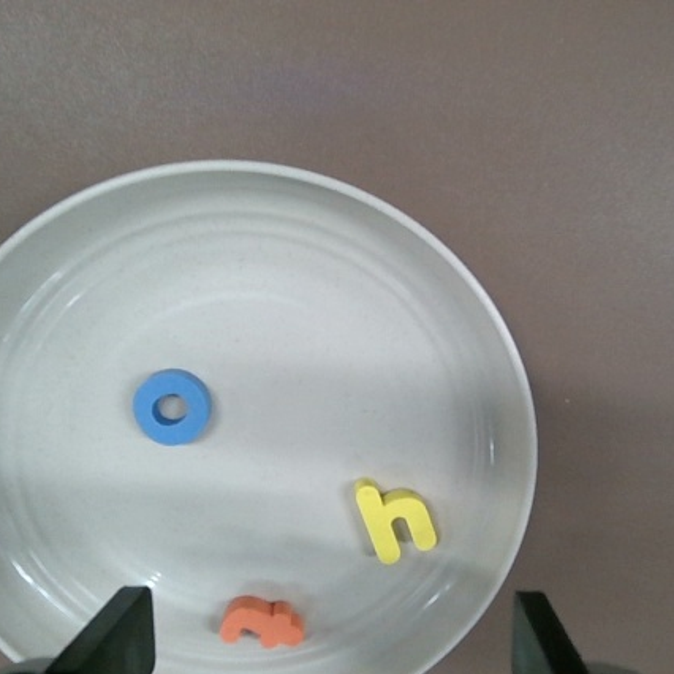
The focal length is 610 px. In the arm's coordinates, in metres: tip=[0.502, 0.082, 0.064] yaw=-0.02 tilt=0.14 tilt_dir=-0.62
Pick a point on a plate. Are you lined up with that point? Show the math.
Plate: at (352, 355)
Where the gripper would land: (327, 509)
Gap right in the image ≈ 0.010 m
Gap up in the image ≈ 0.057 m
Image right, in the arm's axes = (cos(yaw), sin(yaw)) = (cos(-0.02), sin(-0.02)) = (1.000, -0.020)
Image up, in the arm's axes = (-sin(yaw), cos(yaw)) = (0.020, 1.000)
Move = gap right × image right + gap up × image up = 0.010 × (1.000, -0.020) + 0.057 × (0.020, 1.000) = (0.011, 0.057) m
New position = tip + move = (0.502, 0.082) + (0.011, 0.057) = (0.513, 0.139) m
Distance to move = √(0.011² + 0.057²) = 0.058 m
Lined up (within 0.02 m)? 0.058 ≥ 0.02, so no
